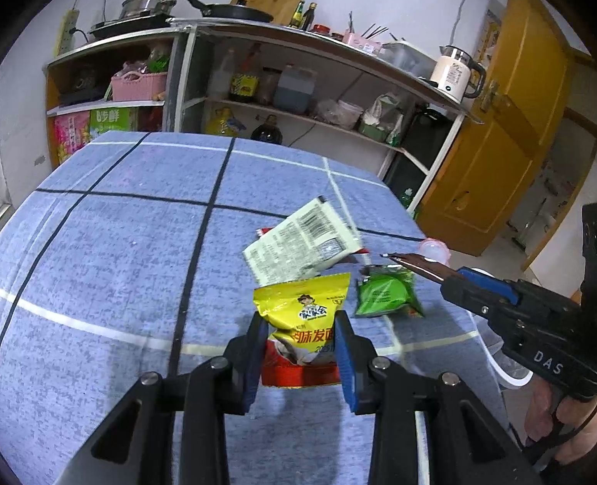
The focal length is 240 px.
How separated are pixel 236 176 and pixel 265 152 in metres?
0.108

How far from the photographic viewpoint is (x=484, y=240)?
1249 mm

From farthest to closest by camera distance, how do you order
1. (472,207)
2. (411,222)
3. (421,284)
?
(472,207)
(411,222)
(421,284)

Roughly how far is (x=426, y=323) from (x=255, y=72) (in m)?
1.065

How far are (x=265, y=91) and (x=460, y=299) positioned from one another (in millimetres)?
1073

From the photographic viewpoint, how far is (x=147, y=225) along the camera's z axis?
188mm

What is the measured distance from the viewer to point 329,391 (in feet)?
0.430

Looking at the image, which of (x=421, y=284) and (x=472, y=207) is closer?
(x=421, y=284)

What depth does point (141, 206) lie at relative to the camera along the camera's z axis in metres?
0.203

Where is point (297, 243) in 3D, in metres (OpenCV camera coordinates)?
(0.000, 0.001, 0.181)

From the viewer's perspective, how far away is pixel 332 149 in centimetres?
122.4

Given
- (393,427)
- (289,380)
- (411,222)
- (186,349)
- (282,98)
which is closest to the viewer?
(393,427)

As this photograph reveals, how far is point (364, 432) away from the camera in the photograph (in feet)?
0.366

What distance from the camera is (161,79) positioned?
1.766ft

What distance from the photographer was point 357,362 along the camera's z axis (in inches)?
2.99

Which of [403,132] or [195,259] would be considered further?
[403,132]

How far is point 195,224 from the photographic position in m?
0.208

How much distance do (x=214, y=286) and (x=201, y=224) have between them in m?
0.073

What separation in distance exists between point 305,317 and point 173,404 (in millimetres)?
70

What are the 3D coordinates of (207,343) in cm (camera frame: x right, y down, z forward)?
(-5.8, 6.4, 13.3)

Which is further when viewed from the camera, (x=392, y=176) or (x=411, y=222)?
(x=392, y=176)

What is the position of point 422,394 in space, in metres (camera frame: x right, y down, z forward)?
(0.043, 0.051, 0.060)

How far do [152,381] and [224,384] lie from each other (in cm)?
2.6
